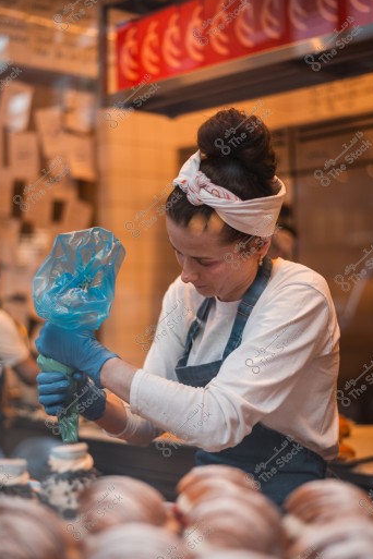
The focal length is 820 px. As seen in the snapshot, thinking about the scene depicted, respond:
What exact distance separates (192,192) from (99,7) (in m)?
2.24

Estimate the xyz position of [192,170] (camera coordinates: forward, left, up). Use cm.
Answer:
(176, -1, 23)

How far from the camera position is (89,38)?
5.02m

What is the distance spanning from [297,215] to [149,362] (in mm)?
2557

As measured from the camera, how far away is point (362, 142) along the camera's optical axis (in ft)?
13.0

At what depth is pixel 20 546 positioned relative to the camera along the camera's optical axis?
977mm

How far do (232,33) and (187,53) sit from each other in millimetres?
237

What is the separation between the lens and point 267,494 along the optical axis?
1.79 m

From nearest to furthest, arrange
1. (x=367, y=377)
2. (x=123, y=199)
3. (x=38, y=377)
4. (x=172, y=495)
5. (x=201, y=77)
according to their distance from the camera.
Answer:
(x=38, y=377) → (x=172, y=495) → (x=201, y=77) → (x=367, y=377) → (x=123, y=199)

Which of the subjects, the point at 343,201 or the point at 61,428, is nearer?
the point at 61,428

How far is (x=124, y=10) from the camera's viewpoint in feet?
11.5

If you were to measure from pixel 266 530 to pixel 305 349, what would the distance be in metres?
0.73

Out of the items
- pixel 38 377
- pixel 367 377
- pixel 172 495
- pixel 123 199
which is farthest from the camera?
pixel 123 199

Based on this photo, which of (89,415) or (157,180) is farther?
(157,180)

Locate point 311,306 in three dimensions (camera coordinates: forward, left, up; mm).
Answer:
(1722, -263, -57)

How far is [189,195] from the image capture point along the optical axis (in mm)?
1717

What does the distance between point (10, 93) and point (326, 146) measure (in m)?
1.99

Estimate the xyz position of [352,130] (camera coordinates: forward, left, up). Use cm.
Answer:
(408, -83, 74)

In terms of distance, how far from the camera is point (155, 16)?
3.38m

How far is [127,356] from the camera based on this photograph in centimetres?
482

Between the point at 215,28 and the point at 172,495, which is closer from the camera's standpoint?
the point at 172,495

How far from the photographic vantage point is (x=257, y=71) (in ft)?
9.80

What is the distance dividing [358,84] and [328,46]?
158 centimetres
